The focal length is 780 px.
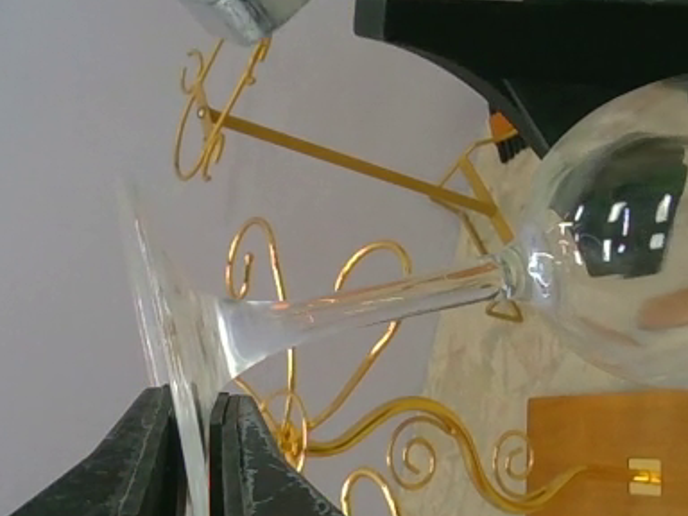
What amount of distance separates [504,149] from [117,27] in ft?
1.259

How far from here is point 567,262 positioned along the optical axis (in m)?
0.164

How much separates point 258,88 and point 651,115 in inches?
22.54

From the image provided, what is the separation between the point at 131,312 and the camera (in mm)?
657

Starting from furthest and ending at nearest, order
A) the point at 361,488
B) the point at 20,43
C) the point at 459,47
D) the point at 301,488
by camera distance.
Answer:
the point at 361,488
the point at 20,43
the point at 459,47
the point at 301,488

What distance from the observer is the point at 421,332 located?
0.812 meters

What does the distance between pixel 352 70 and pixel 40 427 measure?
432 mm

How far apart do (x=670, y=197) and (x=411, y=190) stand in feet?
2.096

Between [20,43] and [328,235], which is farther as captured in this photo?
[328,235]

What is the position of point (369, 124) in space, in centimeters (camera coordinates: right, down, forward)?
(2.2, -12.8, 76.1)

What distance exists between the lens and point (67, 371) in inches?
24.86

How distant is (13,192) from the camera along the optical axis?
1.962 feet

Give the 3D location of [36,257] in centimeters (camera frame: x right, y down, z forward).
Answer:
(-25.4, -0.1, 61.2)

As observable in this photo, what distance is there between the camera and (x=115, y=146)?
0.638 metres

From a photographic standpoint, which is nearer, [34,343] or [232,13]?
[232,13]

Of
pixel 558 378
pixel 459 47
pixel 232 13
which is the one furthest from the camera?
pixel 558 378

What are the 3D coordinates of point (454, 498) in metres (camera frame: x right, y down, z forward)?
(0.101, 0.228, 0.742)

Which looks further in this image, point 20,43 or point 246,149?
point 246,149

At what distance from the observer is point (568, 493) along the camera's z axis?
61.6cm

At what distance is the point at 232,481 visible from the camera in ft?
0.317

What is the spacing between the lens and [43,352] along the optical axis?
0.620m

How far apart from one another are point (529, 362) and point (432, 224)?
0.178 metres

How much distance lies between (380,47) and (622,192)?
631 mm
